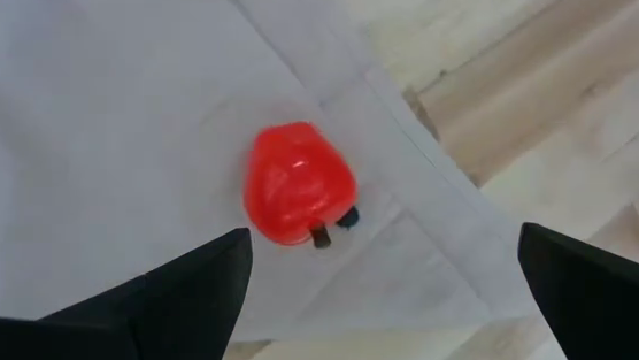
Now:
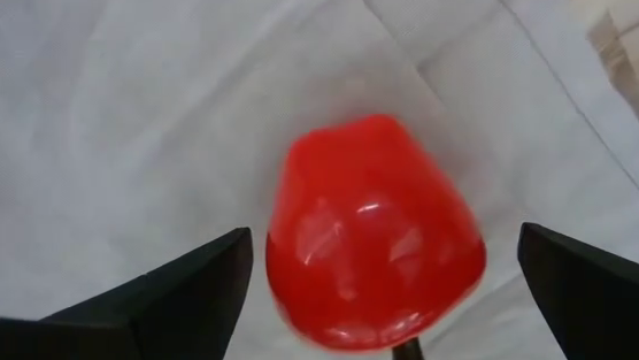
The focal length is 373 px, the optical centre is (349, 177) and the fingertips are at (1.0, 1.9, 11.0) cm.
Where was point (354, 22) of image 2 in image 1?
[285, 79]
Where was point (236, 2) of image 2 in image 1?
[222, 66]
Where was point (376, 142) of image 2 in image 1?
[300, 133]
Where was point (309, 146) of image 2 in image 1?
[267, 135]
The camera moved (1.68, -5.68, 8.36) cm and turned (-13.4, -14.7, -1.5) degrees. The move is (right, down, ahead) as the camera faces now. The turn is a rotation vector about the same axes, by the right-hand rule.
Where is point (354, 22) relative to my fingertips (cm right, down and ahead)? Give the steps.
Match in image 1: (285, 79)
Lens distortion: small
Corrected for the turn = (285, 79) rotated by (13.4, 14.7, 1.5) degrees = (384, -22)
Parallax in y = -22 - 22 = -44 px
Pixels from centre = -22 - 177 = -199 px
Depth = (focal length × move down - pixels from centre × move ahead) / parallax = (373 × (-5.68) - (-199) × 8.36) / (-44) = (-2118.64 - (-1663.64)) / (-44) = -455 / (-44) = 10.3 cm
Right of the camera = (x - centre x) × depth / focal length = (354 - 349) × 10.3 / 373 = 0.1 cm
Down from the camera = (y - centre y) × depth / focal length = (22 - 177) × 10.3 / 373 = -4.3 cm
From the fingertips = (right, down, depth) - fingertips = (0.1, -4.3, 10.3) - (1.0, 1.9, 11.0) = (-0.9, -6.2, -0.7) cm
Would closing now pinch that exact spot? no
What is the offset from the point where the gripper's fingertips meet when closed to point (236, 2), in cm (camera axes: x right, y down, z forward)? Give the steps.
Match in image 1: (222, 66)
Lens distortion: small
Corrected for the turn = (222, 66) rotated by (13.4, 14.7, 1.5) degrees = (319, -31)
Parallax in x = 319 - 236 = 83 px
Pixels from centre = 319 - 349 = -30 px
Depth = (focal length × move right - pixels from centre × move ahead) / parallax = (373 × 1.68 - (-30) × 8.36) / 83 = (626.64 - (-250.8)) / 83 = 877.44 / 83 = 10.6 cm
Right of the camera = (x - centre x) × depth / focal length = (236 - 349) × 10.6 / 373 = -3.2 cm
Down from the camera = (y - centre y) × depth / focal length = (2 - 177) × 10.6 / 373 = -5.0 cm
From the fingertips = (right, down, depth) - fingertips = (-3.2, -5.0, 10.6) - (1.0, 1.9, 11.0) = (-4.2, -6.9, -0.4) cm
Would closing now pinch that exact spot? no
